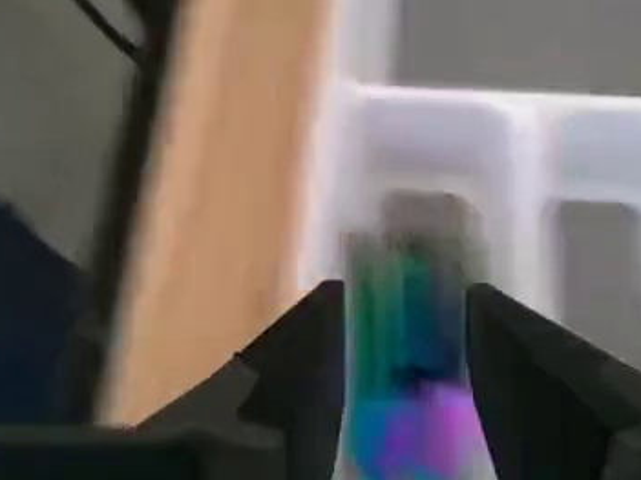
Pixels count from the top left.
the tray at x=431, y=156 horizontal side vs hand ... right
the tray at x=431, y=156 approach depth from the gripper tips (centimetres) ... 9
